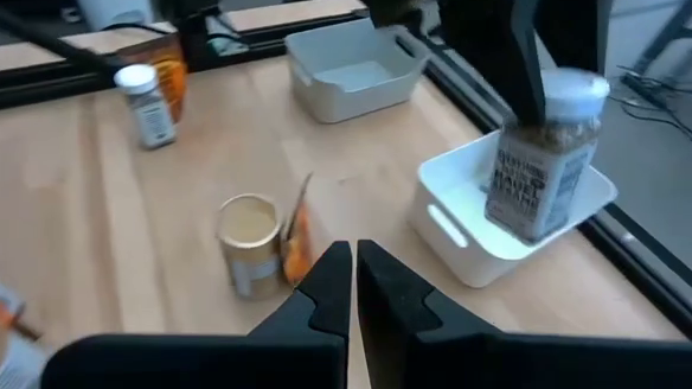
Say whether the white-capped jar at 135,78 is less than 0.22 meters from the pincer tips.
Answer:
no
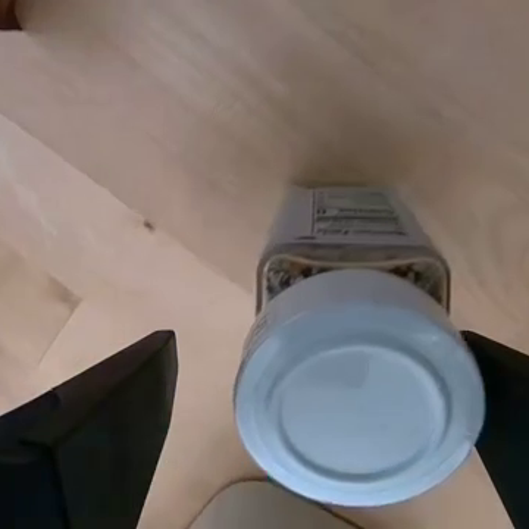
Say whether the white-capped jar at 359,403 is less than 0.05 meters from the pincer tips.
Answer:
yes
